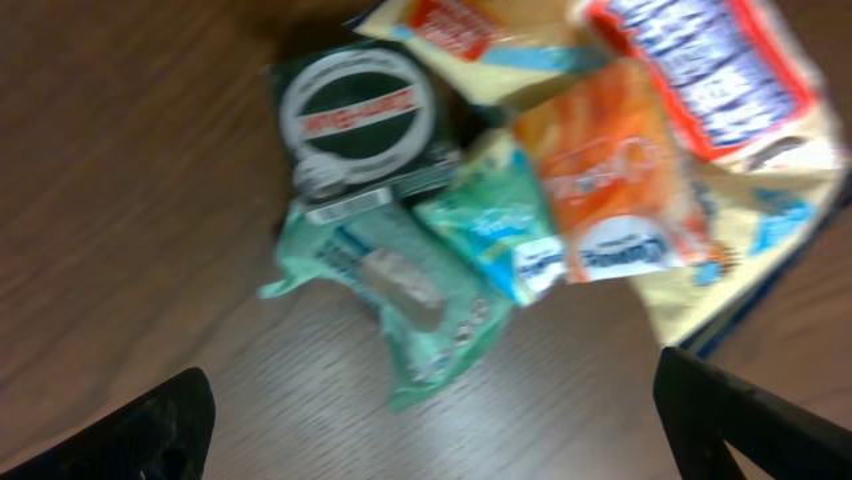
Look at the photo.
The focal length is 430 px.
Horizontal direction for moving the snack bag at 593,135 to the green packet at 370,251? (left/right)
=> left
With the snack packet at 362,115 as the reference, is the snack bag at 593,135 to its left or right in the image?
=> right
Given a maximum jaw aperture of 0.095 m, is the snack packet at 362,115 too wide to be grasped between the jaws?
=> no
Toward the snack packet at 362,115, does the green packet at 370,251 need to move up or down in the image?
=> up
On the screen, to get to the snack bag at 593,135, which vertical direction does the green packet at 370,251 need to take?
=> up
